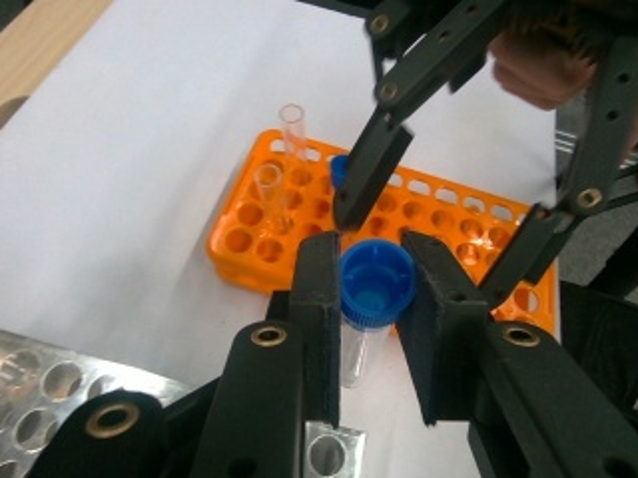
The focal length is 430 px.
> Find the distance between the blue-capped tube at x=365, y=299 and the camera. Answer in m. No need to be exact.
The blue-capped tube at x=365, y=299 sits about 0.09 m away.
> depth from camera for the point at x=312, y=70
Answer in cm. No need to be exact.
Around 46 cm.
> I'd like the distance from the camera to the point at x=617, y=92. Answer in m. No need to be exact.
Maybe 0.12 m.
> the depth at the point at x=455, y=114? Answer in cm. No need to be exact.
The point at x=455, y=114 sits about 44 cm away.
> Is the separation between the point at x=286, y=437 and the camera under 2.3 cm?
No.
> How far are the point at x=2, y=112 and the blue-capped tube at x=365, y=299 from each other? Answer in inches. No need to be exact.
approx 18 in
